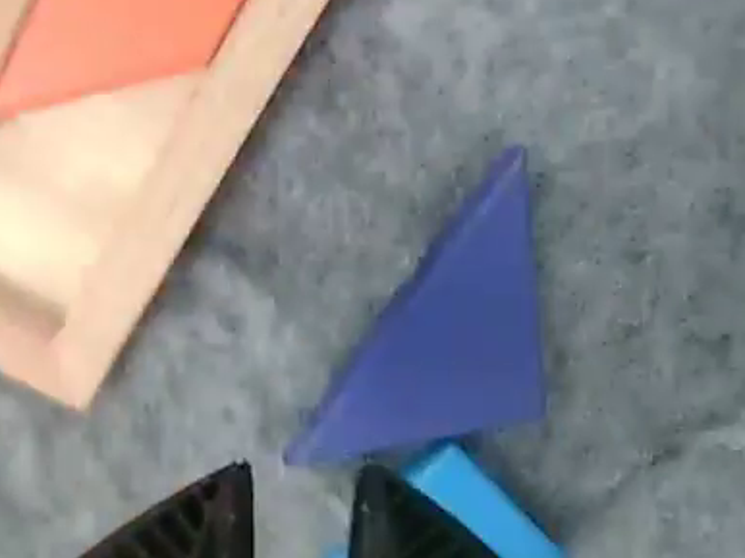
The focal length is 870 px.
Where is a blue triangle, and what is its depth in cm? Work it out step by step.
Pixel: (441, 331)
Edges: (394, 296), (544, 408)
Size in pixels = sqrt((544 - 394)**2 + (408 - 296)**2) = 187 px
True size ~ 3.2 cm
Depth = focal length * true size / size in pixels = 870 * 3.2 / 187 = 14.9 cm
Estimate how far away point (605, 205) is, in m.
0.145
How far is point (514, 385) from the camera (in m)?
0.149
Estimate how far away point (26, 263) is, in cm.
14.6
